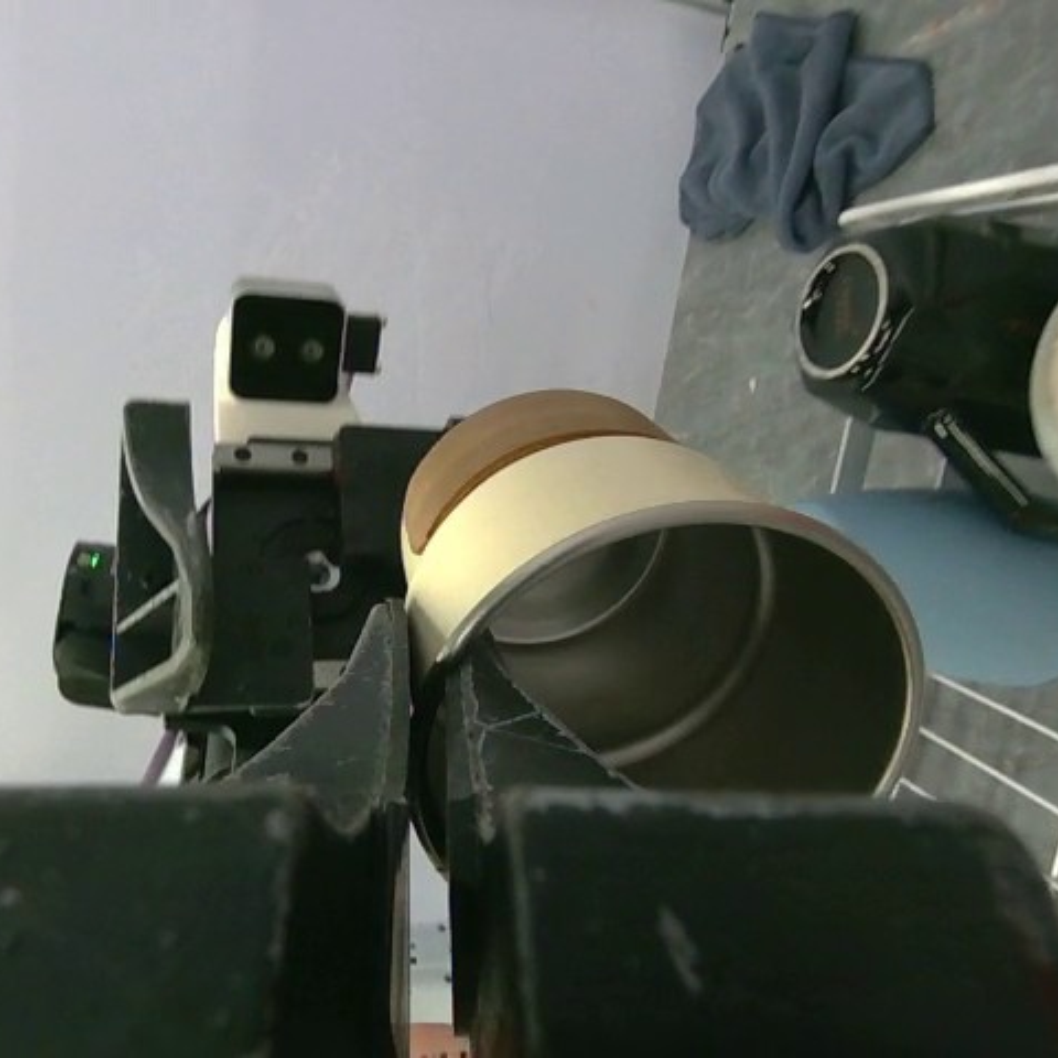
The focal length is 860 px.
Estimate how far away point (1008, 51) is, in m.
0.434
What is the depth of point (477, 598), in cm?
11.5
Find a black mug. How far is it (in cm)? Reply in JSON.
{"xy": [920, 320], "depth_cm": 27.7}
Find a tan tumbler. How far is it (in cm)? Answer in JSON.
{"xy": [710, 638], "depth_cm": 17.0}
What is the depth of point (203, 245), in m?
0.735
